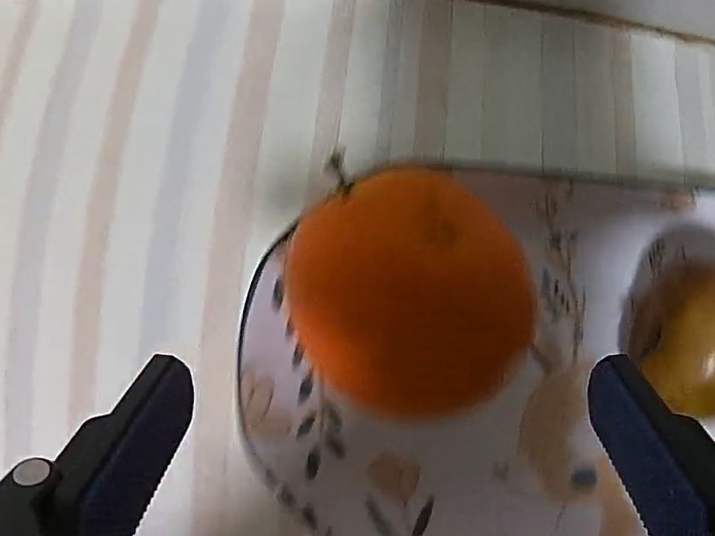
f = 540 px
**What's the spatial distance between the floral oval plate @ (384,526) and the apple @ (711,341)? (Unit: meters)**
0.144 m

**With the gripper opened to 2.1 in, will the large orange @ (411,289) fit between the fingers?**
no

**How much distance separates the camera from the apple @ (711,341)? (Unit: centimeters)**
16.2 cm

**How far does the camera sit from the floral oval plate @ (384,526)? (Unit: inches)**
7.5 in

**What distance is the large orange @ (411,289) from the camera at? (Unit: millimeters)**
148 mm

